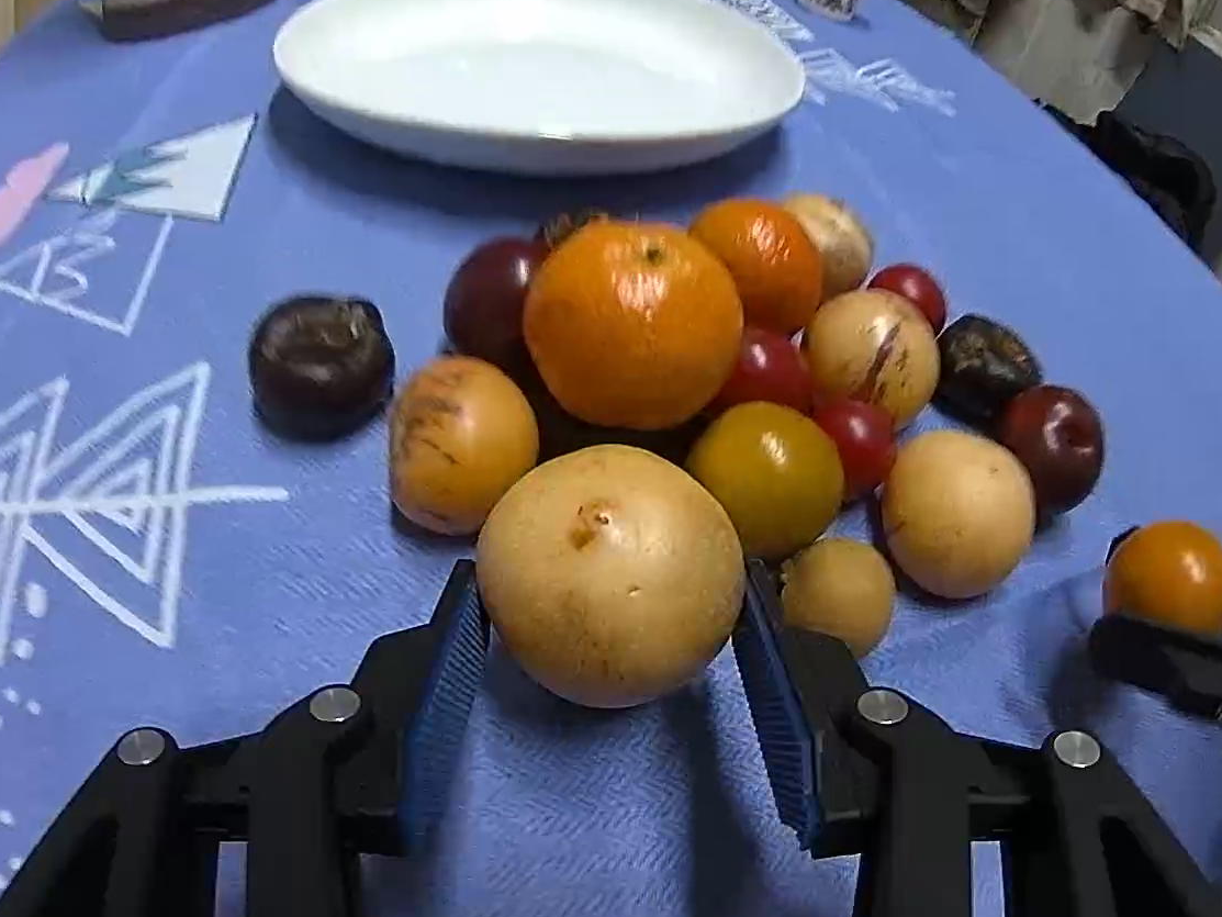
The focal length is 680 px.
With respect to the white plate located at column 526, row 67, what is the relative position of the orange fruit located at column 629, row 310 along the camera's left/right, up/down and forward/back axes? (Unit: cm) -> right: 4.7, down: 15.7 and back: 18.6
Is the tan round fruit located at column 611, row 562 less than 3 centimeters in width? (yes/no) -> no
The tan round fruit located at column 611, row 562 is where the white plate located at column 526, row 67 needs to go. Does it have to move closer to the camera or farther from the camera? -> closer
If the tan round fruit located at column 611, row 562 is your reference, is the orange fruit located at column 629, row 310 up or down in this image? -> up
